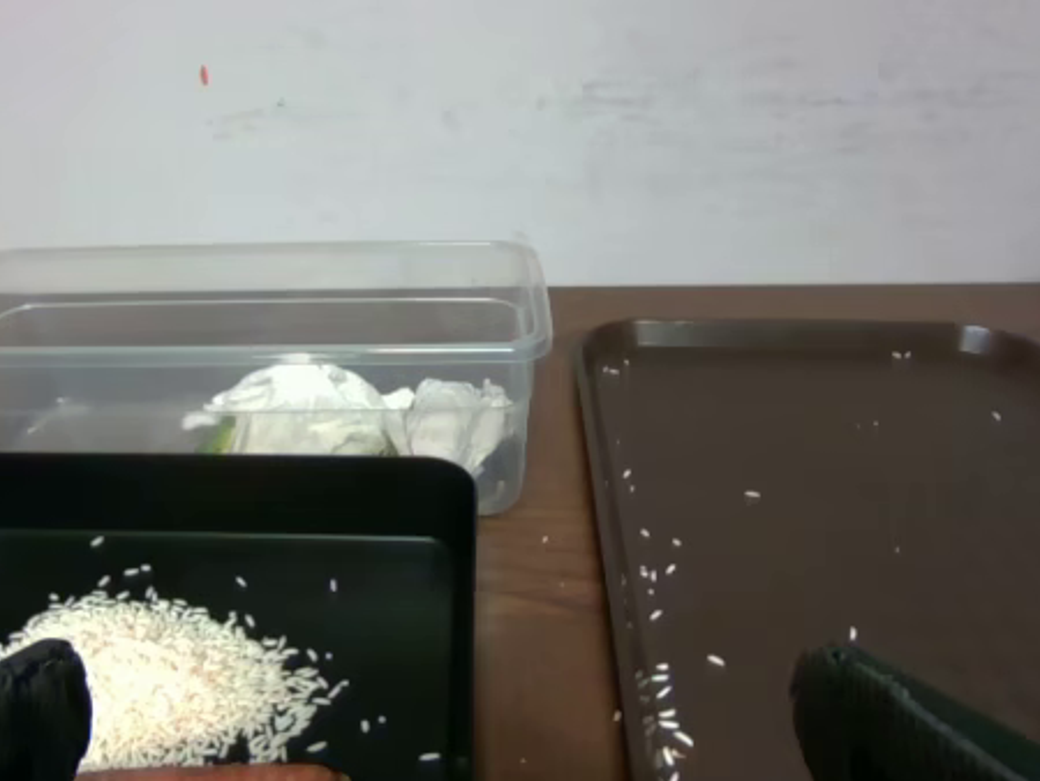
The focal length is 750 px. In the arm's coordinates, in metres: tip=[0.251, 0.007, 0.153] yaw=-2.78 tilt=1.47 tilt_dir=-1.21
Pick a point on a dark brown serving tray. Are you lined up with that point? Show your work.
Dark brown serving tray: pixel (951, 532)
Going straight down, the gripper lands: below the image
Error right in the image ≈ 0.236 m
Error up in the image ≈ 0.206 m
Image right, in the arm's axes = (cos(yaw), sin(yaw)) = (cos(-2.78), sin(-2.78)) = (-0.935, -0.354)
Image up, in the arm's axes = (-sin(yaw), cos(yaw)) = (0.354, -0.935)
Move = error right · image right + error up · image up = 0.236 · (-0.935, -0.354) + 0.206 · (0.354, -0.935) = (-0.148, -0.276) m
New position = tip + move = (0.251, 0.007) + (-0.148, -0.276) = (0.103, -0.269) m
Distance to move = √((-0.148)² + (-0.276)²) = 0.313 m
Lined up (within 0.02 m)? 0.313 ≥ 0.02, so no
